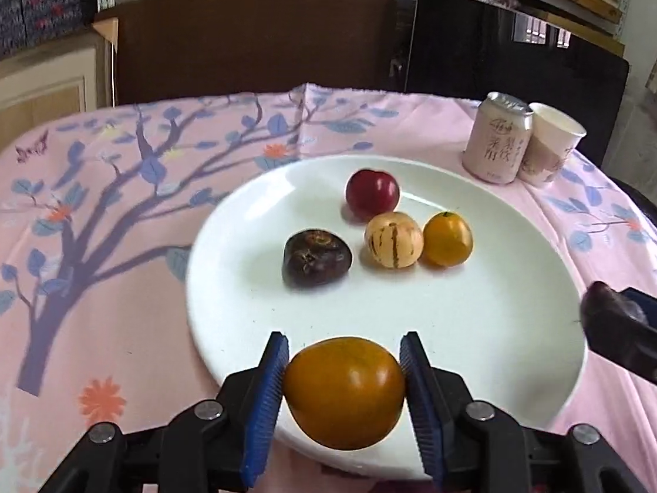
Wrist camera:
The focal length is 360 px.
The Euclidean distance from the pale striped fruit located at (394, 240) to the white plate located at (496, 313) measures nine centimetres.
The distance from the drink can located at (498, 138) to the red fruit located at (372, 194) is seventeen centimetres.
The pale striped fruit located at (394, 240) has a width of four centimetres.
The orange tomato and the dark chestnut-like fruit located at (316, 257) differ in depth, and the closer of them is the orange tomato.
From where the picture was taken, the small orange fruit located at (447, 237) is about twenty-four centimetres away.
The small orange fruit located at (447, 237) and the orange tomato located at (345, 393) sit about seventeen centimetres from each other.
